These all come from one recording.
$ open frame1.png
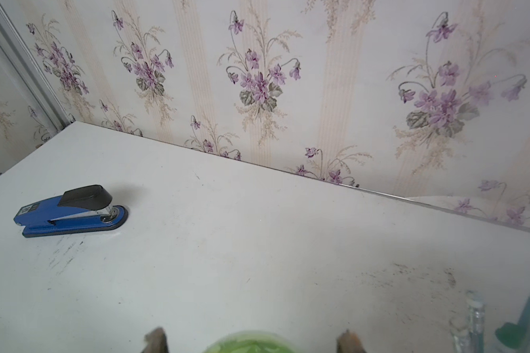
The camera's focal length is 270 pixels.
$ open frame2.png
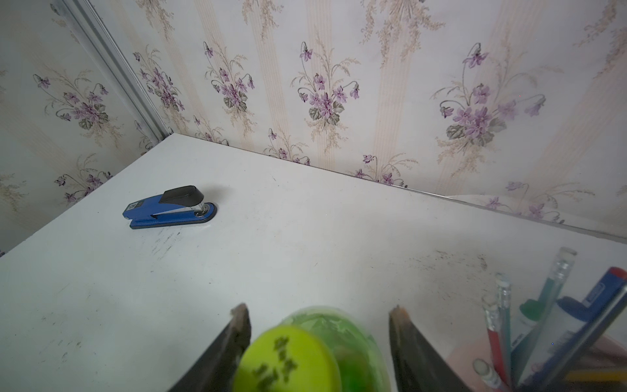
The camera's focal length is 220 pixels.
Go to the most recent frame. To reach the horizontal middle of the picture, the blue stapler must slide right.
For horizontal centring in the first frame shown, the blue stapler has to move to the right.
